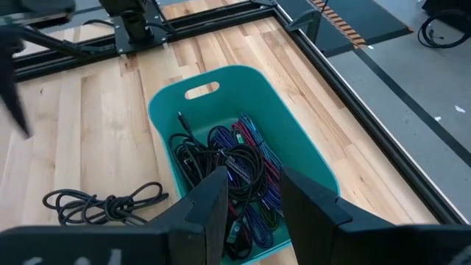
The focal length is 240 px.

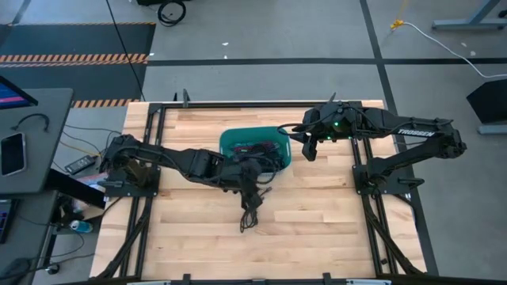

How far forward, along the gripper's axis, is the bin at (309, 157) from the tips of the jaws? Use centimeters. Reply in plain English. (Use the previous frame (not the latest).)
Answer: Close to 19.2 cm.
